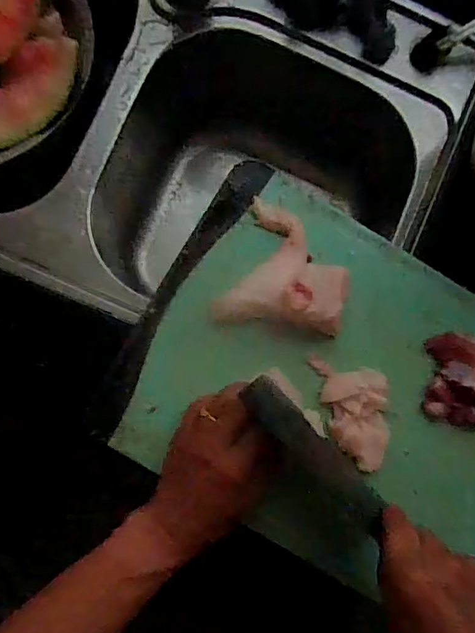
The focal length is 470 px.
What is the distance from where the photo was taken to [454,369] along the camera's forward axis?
0.419 m

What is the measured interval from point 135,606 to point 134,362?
0.201 meters

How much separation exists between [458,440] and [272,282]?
22.8 centimetres

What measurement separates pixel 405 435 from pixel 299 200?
24.6 centimetres

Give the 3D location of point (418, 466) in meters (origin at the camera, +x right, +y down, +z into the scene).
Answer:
(0.172, 0.142, 0.425)

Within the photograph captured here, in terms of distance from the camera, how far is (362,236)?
464 mm

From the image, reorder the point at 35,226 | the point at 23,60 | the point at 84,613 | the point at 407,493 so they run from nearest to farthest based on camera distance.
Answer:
the point at 84,613, the point at 407,493, the point at 35,226, the point at 23,60

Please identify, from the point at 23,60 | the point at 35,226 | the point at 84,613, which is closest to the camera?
the point at 84,613

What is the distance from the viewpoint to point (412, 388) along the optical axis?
439mm

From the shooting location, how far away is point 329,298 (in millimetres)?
417

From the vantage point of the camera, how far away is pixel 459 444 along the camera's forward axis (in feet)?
1.391

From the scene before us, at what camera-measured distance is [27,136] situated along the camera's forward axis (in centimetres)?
56.4

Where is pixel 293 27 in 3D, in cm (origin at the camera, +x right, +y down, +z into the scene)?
(6.2, -30.7, 54.5)

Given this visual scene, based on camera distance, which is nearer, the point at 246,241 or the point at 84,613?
the point at 84,613

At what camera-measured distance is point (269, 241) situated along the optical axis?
46.1 cm

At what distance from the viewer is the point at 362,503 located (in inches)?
15.27

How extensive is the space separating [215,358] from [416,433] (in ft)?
0.674

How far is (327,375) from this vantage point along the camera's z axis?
43.3 cm

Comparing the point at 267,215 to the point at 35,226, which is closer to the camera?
the point at 267,215

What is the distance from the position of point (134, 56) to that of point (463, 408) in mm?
483

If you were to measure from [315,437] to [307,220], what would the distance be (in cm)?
20.6

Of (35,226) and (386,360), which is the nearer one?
(386,360)

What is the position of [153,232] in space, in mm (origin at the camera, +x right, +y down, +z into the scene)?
(-113, -111, 665)
